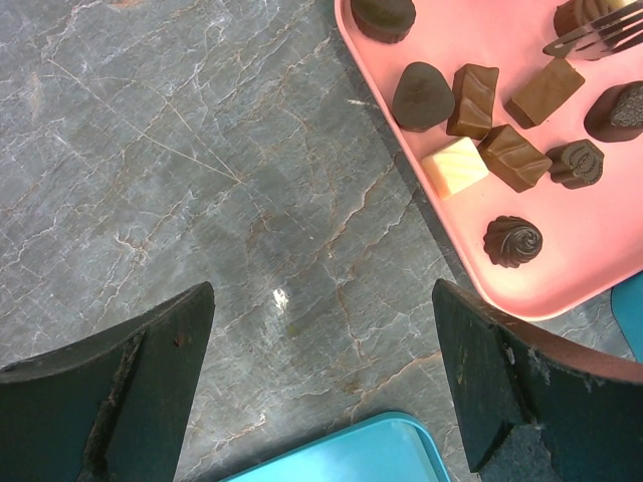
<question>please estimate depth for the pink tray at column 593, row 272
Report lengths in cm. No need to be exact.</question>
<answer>22 cm from the camera.</answer>
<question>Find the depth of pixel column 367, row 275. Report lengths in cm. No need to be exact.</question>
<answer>The camera is 22 cm from pixel column 367, row 275.</answer>
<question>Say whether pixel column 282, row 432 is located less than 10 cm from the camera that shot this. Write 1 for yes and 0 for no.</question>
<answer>0</answer>
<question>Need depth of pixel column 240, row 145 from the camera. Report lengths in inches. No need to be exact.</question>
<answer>Its depth is about 9 in.</answer>
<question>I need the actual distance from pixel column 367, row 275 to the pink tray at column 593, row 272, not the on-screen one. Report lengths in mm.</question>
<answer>~127 mm</answer>
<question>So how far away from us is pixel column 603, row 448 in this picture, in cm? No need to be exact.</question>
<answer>Roughly 6 cm.</answer>
